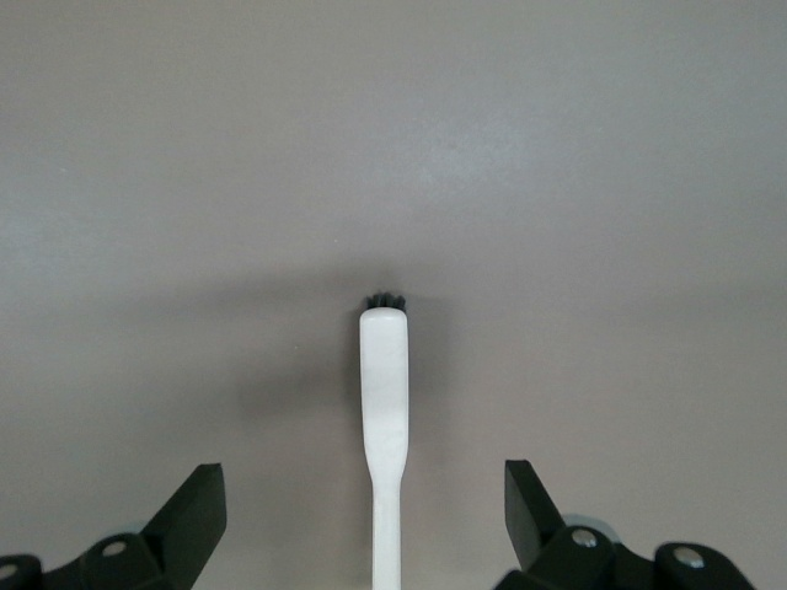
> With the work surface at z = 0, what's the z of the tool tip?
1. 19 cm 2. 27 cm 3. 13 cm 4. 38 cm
2.
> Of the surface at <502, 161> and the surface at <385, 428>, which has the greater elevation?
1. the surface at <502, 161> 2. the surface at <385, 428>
2.
